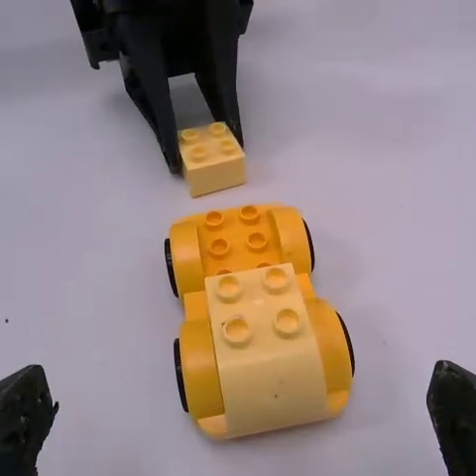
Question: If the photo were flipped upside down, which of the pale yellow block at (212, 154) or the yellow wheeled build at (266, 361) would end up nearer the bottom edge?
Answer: the pale yellow block

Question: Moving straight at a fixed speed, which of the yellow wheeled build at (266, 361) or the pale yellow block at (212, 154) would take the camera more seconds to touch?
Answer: the pale yellow block

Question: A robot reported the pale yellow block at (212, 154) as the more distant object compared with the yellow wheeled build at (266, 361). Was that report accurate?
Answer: yes

